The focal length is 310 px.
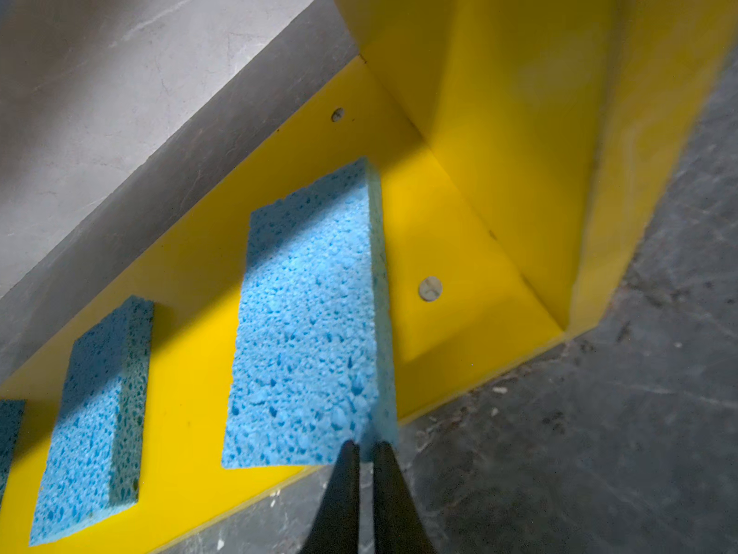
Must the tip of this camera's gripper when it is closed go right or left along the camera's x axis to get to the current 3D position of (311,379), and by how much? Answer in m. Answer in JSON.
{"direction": "left", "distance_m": 0.022}

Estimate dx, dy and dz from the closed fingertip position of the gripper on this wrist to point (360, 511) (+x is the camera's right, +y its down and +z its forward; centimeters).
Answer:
(-0.4, 3.2, 2.2)

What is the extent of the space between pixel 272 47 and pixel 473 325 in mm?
316

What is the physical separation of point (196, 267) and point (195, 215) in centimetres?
4.3

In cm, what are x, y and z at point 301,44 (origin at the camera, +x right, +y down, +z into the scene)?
(-5.8, -18.8, 26.9)

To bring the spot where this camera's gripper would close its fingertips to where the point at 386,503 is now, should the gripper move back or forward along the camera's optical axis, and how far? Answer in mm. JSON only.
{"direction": "back", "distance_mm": 27}

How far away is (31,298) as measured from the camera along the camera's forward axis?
0.40 m

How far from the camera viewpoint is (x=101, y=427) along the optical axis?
0.17m

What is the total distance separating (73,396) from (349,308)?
0.21 m

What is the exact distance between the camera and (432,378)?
11.0 cm

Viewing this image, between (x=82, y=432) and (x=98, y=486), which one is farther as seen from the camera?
(x=82, y=432)

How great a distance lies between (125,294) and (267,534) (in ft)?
0.67

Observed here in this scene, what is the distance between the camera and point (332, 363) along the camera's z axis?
112 millimetres

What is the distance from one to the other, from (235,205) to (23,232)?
1.484 feet

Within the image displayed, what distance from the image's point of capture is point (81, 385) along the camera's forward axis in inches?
7.88

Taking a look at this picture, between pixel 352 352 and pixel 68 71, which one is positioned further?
pixel 68 71

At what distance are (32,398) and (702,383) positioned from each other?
42.7cm

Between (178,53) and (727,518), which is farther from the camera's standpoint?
(178,53)

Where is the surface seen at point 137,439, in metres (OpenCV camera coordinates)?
(-0.131, 0.086, 0.175)

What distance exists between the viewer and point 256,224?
0.16m

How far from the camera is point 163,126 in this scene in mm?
371

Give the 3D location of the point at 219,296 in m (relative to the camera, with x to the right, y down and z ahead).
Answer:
(-0.089, 0.010, 0.183)

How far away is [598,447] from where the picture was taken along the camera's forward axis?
92mm

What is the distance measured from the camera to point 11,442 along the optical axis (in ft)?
0.82

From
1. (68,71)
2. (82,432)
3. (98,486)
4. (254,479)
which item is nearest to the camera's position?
(254,479)

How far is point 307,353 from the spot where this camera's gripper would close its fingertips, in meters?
0.04

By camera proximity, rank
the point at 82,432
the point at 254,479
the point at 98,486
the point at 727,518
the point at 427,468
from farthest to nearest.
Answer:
1. the point at 82,432
2. the point at 98,486
3. the point at 254,479
4. the point at 427,468
5. the point at 727,518
